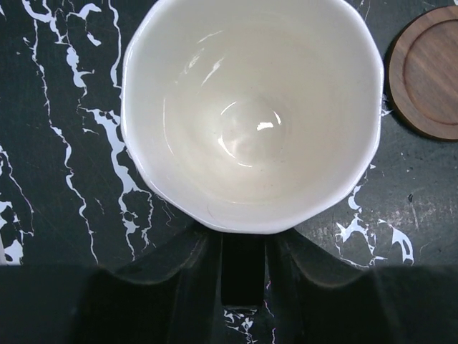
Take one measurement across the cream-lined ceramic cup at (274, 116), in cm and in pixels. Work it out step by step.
Real span ≈ 7.9 cm
Opposite edges: (122, 116), (380, 116)
Span in the image = 380 - 122 = 258 px
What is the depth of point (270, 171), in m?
0.130
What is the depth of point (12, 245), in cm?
21.9
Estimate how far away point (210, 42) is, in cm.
11.2
